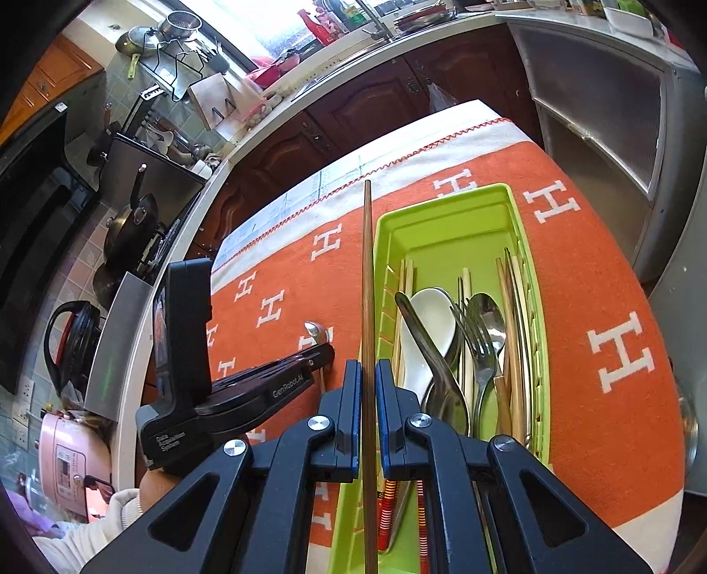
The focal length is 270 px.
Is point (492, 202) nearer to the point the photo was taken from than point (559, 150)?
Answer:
Yes
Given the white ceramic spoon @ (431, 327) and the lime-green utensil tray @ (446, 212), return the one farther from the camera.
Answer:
lime-green utensil tray
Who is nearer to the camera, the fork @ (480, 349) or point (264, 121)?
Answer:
fork @ (480, 349)
